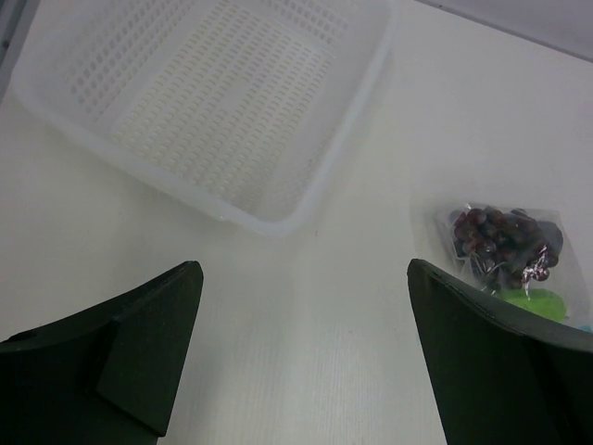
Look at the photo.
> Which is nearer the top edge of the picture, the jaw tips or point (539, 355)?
The jaw tips are nearer the top of the picture than point (539, 355).
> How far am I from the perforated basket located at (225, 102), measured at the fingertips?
Distance is 0.343 m.
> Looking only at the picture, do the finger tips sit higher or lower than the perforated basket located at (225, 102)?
In the picture, the finger tips appear lower than the perforated basket located at (225, 102).
